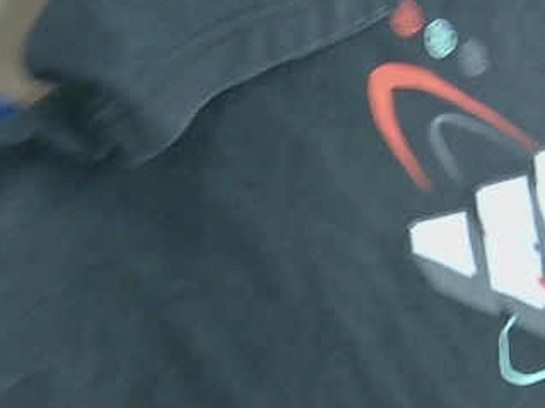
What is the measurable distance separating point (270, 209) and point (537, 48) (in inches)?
8.05

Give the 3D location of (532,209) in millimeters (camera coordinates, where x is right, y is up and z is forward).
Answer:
(136, -3, 420)

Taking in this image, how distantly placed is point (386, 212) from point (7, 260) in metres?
0.174

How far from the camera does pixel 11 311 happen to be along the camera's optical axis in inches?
10.36

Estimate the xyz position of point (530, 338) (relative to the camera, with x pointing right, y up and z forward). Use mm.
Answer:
(131, -69, 400)

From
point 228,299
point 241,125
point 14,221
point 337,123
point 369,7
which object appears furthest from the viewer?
point 369,7

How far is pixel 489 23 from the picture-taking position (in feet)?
1.404

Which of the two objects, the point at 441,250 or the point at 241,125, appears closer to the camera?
the point at 241,125

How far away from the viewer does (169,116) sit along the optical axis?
0.308 metres

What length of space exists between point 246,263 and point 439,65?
0.513 ft

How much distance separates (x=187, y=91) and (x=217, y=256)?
66 millimetres

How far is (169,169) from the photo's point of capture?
30.7 centimetres

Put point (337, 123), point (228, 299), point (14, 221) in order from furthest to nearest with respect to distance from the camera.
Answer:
point (337, 123) → point (228, 299) → point (14, 221)

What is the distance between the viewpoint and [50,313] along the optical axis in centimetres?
27.0

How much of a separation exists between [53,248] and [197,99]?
0.084m

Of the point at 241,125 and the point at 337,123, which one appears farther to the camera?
the point at 337,123

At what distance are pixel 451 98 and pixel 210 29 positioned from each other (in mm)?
138

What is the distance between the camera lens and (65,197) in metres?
0.282

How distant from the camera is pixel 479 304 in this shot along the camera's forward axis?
38.6cm

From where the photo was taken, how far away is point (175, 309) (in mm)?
296

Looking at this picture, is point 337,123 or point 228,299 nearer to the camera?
point 228,299

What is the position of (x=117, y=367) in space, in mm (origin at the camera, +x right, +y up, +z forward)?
(-56, -59, 279)

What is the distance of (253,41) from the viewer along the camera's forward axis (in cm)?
34.0
